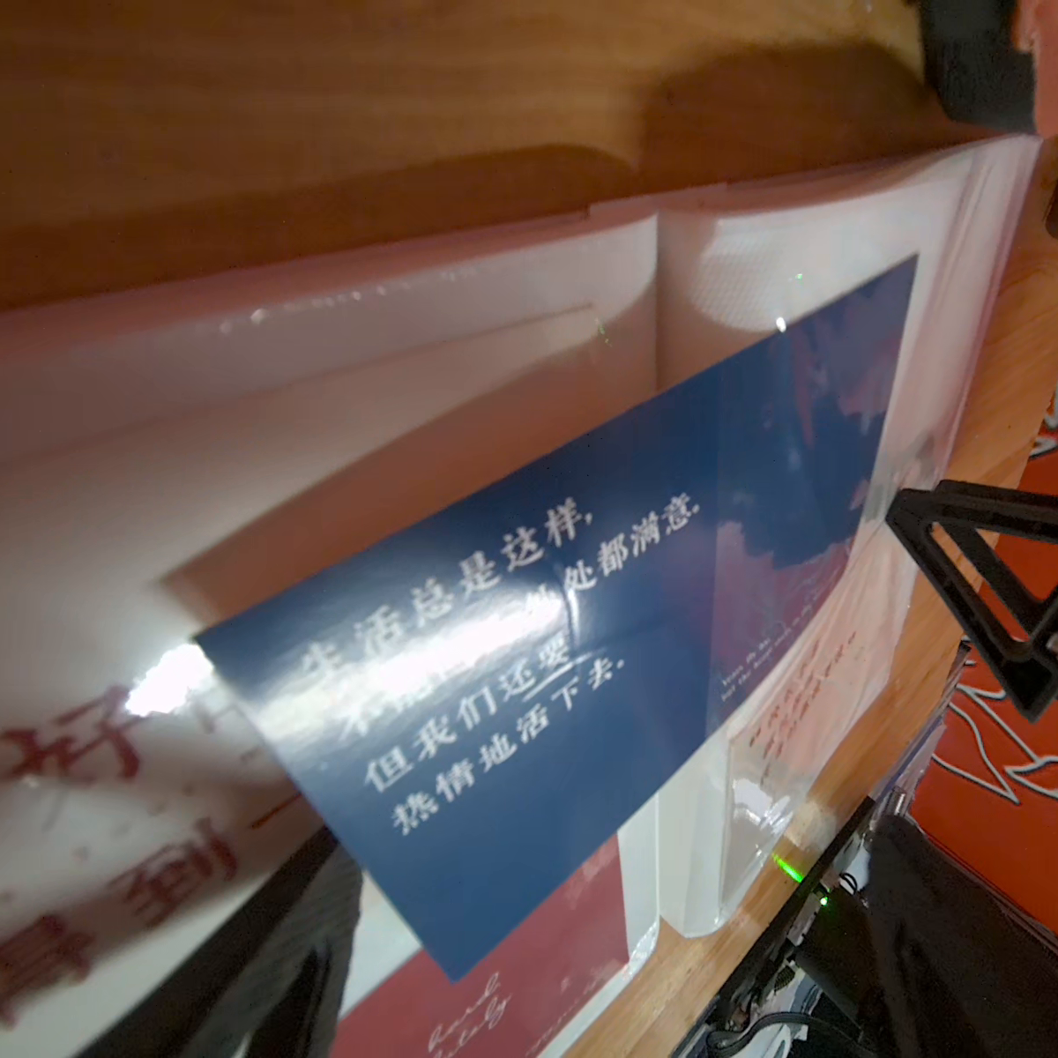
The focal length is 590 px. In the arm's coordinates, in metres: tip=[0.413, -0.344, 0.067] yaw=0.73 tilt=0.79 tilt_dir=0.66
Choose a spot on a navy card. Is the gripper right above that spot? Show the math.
Navy card: pixel (535, 640)
Spot straight below the gripper: (524, 755)
Gap right in the picture: about 0.004 m
Gap up in the picture: about 0.023 m
Picture right, in the arm's axes = (cos(yaw), sin(yaw)) = (cos(0.73), sin(0.73)) = (0.745, 0.667)
Picture up, in the arm's axes = (-sin(yaw), cos(yaw)) = (-0.667, 0.745)
Move = gap right * picture right + gap up * picture up = 0.004 * (0.745, 0.667) + 0.023 * (-0.667, 0.745) = (-0.012, 0.020) m
Target = tip + move = (0.413, -0.344) + (-0.012, 0.020) = (0.401, -0.324) m
Distance to move = sqrt((-0.012)^2 + 0.020^2) = 0.023 m
Lined up (within 0.02 m)? 0.023 >= 0.02, so no
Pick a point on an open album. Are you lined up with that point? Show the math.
Open album: pixel (32, 458)
Spot straight below the gripper: (524, 755)
Gap right in the picture: about -0.044 m
Gap up in the picture: about 0.068 m
Picture right, in the arm's axes = (cos(yaw), sin(yaw)) = (cos(0.73), sin(0.73)) = (0.745, 0.667)
Picture up, in the arm's axes = (-sin(yaw), cos(yaw)) = (-0.667, 0.745)
Move = gap right * picture right + gap up * picture up = -0.044 * (0.745, 0.667) + 0.068 * (-0.667, 0.745) = (-0.078, 0.021) m
Target = tip + move = (0.413, -0.344) + (-0.078, 0.021) = (0.335, -0.323) m
Distance to move = sqrt((-0.078)^2 + 0.021^2) = 0.081 m
Lined up (within 0.02 m)? 0.081 >= 0.02, so no
